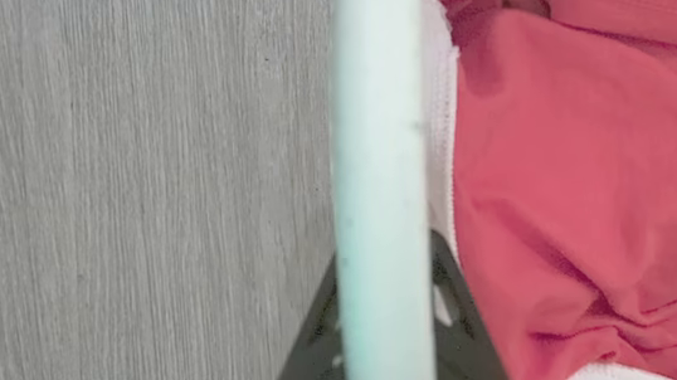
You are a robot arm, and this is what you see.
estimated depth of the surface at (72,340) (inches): 16
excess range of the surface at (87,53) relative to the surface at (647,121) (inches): 9
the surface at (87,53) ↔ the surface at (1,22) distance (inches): 2
